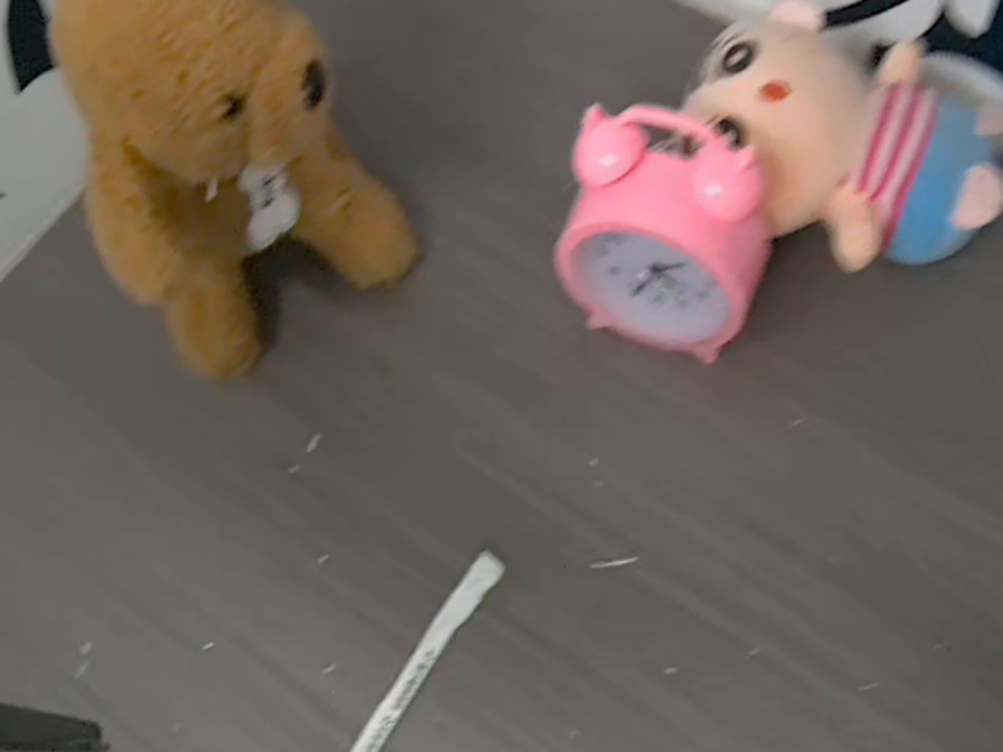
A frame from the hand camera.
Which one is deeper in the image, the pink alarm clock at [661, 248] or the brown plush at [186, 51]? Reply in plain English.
The pink alarm clock is further away.
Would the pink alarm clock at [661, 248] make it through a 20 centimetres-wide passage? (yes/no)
yes
